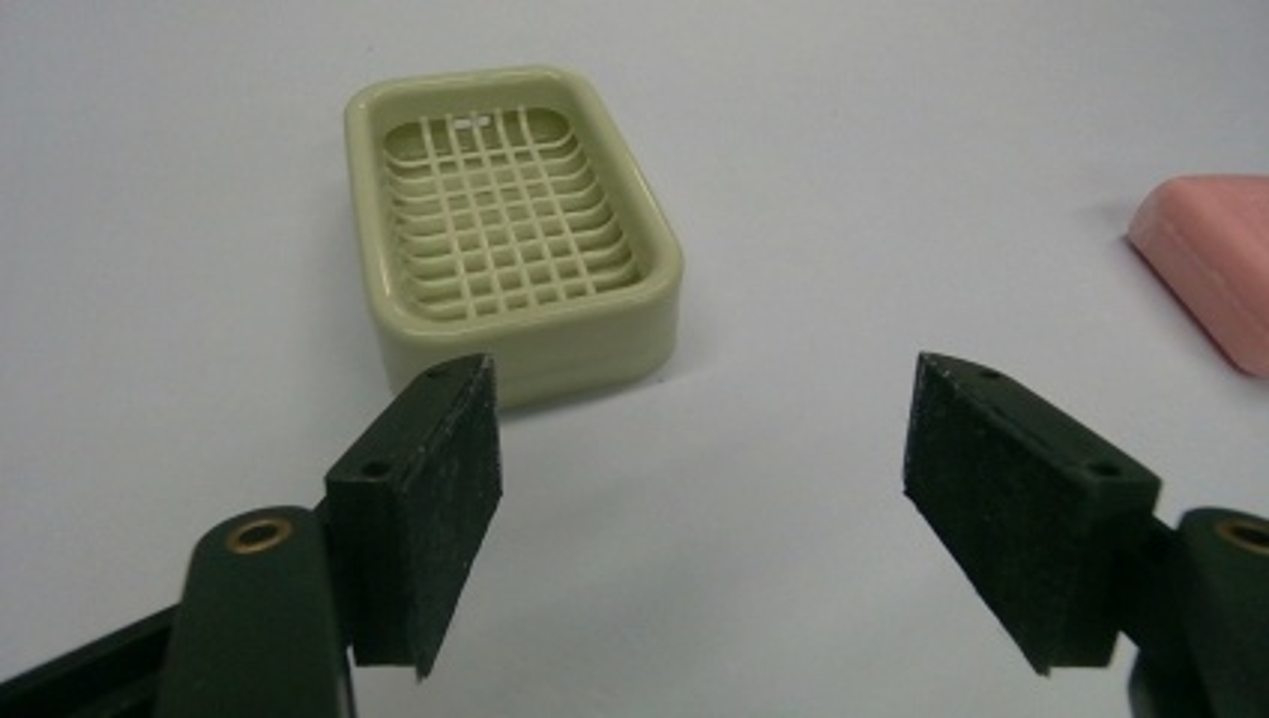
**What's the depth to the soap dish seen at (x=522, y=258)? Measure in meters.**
0.196 meters.

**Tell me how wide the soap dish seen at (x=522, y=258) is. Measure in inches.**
3.2 inches.

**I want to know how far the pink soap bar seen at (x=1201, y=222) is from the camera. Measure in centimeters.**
22.0 centimeters.

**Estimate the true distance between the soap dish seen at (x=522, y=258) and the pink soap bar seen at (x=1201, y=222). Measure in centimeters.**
23.0 centimeters.

